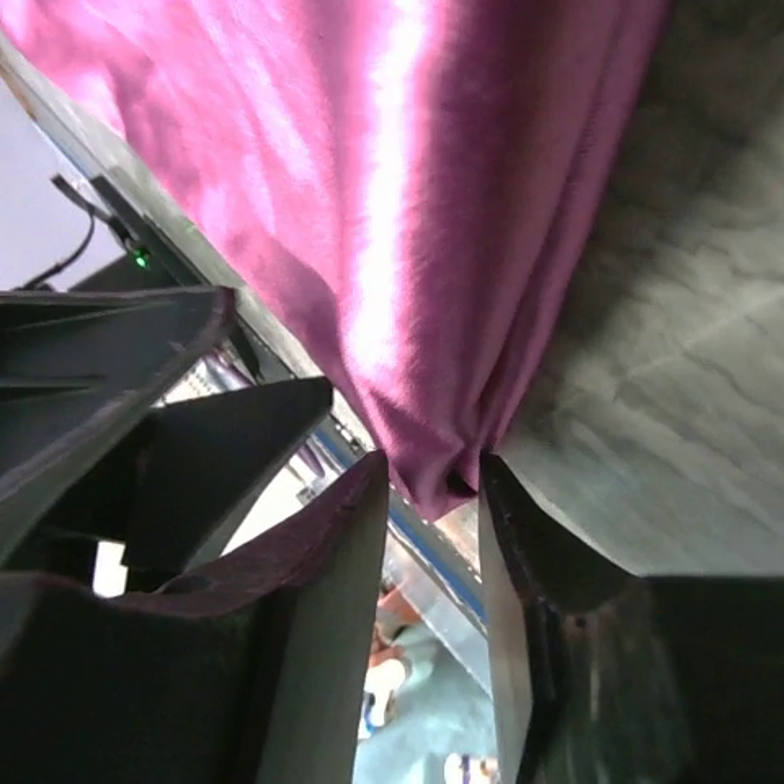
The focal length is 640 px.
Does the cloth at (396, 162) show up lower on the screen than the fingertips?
no
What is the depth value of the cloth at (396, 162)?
~3.2 inches
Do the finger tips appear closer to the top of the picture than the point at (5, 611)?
yes
